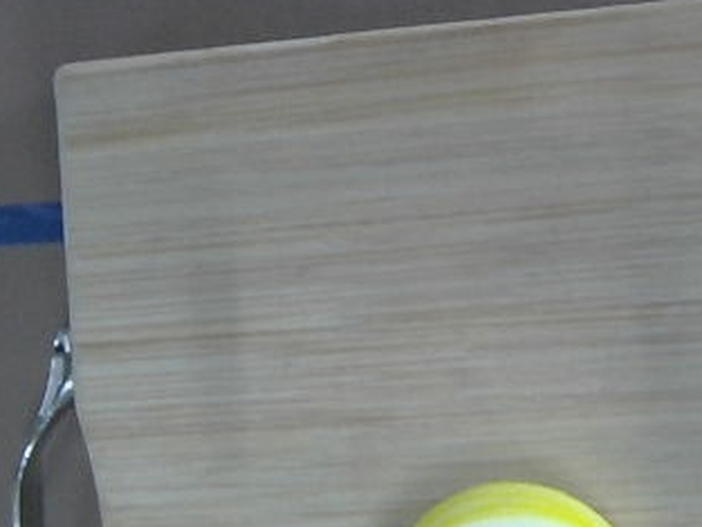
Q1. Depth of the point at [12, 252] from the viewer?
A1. 27.0 cm

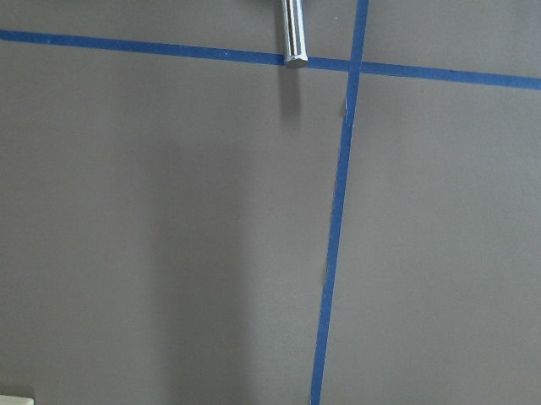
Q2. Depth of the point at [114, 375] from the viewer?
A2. 38.7 cm

